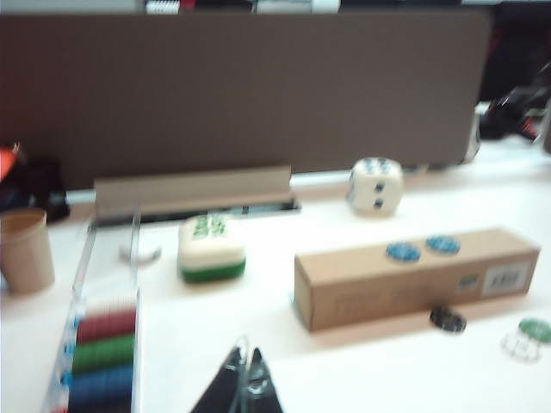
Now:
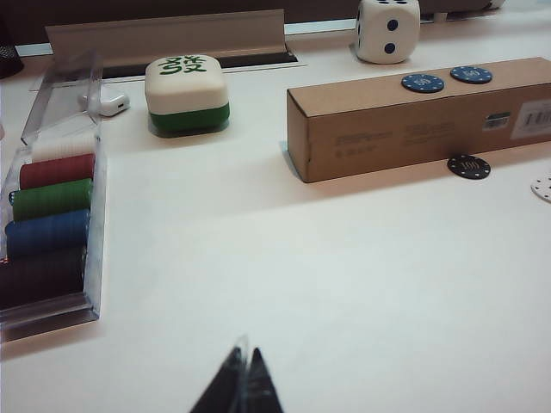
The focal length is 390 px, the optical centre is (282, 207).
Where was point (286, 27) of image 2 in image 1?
[293, 176]
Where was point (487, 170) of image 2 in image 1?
[463, 325]
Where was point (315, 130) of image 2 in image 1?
[317, 294]
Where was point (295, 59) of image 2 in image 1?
[300, 207]
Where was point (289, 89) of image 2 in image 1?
[296, 254]
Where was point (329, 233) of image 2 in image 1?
[330, 386]
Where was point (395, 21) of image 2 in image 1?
[381, 185]
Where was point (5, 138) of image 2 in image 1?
[55, 283]
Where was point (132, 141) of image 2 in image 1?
[163, 288]
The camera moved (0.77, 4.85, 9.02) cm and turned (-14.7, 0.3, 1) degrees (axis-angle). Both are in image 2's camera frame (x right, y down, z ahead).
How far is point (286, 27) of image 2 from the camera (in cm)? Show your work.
Match in image 1: (293, 176)
Lens distortion: small
With the camera's turn undone = (293, 176) rotated by (14.7, -0.3, -1) degrees = (290, 71)
Shift in y = 71 - 27 = 44 px
Pixels from centre = 71 - 207 = -136 px
Depth = (focal length * move down - pixels from centre * move ahead) / shift = (390 * 4.85 - (-136) * 9.02) / 44 = (1891.5 - (-1226.72)) / 44 = 3118.22 / 44 = 70.9 cm
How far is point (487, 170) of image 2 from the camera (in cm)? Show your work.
Match in image 1: (463, 325)
Lens distortion: small
With the camera's turn undone = (463, 325) rotated by (14.7, -0.3, -1) degrees = (454, 218)
Shift in y = 218 - 170 = 48 px
Pixels from centre = 218 - 207 = 11 px
Depth = (focal length * move down - pixels from centre * move ahead) / shift = (390 * 4.85 - 11 * 9.02) / 48 = (1891.5 - 99.22) / 48 = 1792.28 / 48 = 37.3 cm
